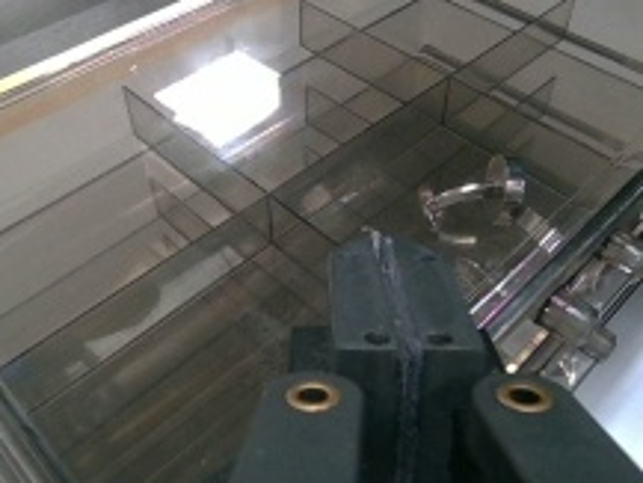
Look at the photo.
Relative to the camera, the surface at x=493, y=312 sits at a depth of 10.5 cm.
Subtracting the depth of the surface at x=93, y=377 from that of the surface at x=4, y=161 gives -2.9 cm.
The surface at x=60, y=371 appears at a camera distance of 19.8 cm.
